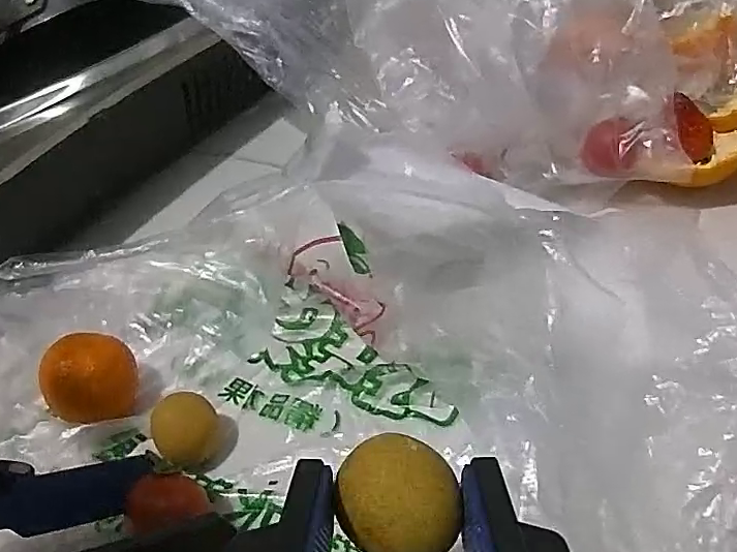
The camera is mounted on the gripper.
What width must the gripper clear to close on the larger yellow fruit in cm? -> Around 2.6 cm, I'd say.
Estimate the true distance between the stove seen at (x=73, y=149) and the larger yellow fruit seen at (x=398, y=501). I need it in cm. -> I get 29.8 cm.
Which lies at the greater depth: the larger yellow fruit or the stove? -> The stove, I'd say.
